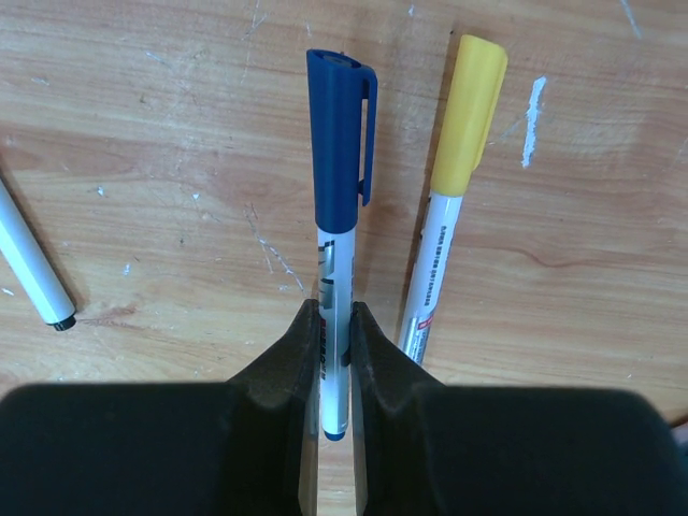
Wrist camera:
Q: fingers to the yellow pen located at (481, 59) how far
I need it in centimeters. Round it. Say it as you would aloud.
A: nine centimetres
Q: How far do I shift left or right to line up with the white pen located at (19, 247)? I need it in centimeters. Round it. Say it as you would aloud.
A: ten centimetres to the left
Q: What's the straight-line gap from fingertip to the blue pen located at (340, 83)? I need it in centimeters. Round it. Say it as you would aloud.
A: eight centimetres
